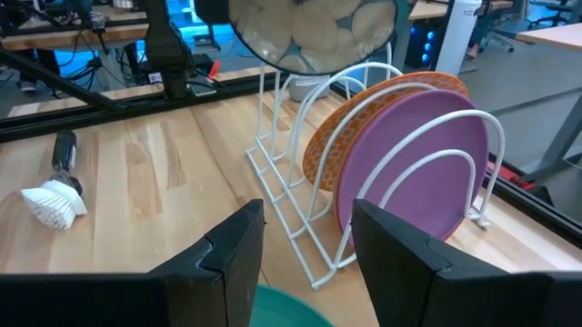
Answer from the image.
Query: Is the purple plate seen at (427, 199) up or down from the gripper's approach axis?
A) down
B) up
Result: A)
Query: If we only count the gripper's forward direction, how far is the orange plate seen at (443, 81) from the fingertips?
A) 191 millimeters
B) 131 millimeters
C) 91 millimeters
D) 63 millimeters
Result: A)
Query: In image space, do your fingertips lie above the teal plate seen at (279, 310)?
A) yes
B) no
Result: A)
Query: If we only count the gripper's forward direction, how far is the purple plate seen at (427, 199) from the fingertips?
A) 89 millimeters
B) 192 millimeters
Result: B)
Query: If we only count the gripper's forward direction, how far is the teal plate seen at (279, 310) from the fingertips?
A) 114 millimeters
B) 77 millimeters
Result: A)
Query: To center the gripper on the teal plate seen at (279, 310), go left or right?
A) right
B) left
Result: B)
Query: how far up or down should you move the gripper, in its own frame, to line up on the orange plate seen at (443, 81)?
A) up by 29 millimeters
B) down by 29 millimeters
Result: A)
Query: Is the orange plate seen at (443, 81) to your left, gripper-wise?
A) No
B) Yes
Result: A)
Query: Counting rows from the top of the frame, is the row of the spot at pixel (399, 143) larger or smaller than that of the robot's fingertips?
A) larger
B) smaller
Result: B)
